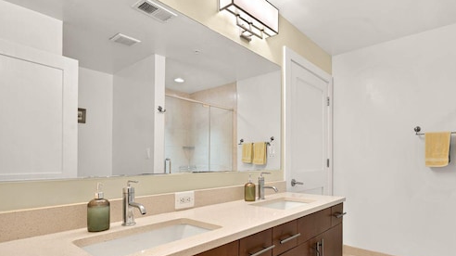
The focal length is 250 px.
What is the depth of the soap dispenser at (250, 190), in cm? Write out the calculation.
Edges: (249, 174), (249, 202)
Physical size ≈ 18.7 cm
Size in the image = 202 − 174 = 28 px
Distance from the camera = focal length × physical size / size in the image = 250 × 18.7 / 28 = 167.0 cm
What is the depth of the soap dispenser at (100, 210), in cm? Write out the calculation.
Edges: (98, 183), (98, 232)
Physical size ≈ 18.8 cm
Size in the image = 232 − 183 = 49 px
Distance from the camera = focal length × physical size / size in the image = 250 × 18.8 / 49 = 95.9 cm
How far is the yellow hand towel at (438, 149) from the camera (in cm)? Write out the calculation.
Edges: (437, 132), (437, 167)
Physical size ≈ 32.1 cm
Size in the image = 167 − 132 = 35 px
Distance from the camera = focal length × physical size / size in the image = 250 × 32.1 / 35 = 229.3 cm
